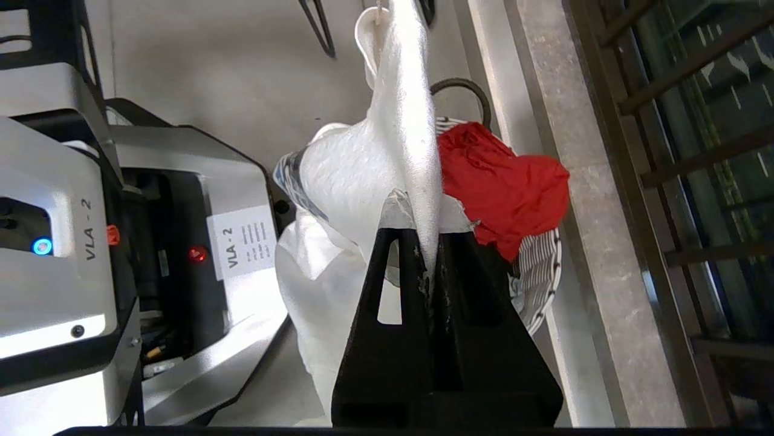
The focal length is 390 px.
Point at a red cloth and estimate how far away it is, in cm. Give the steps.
Location: (509, 186)
Opposite edges: (460, 125), (542, 232)
Size in the image = sqrt((542 - 460)^2 + (232 - 125)^2) = 135 px
Actual size ≈ 20.5 cm
Distance = focal length * actual size / size in the image = 390 * 20.5 / 135 = 59.2 cm
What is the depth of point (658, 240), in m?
0.601
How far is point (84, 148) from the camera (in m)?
0.410
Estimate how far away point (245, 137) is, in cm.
89.1
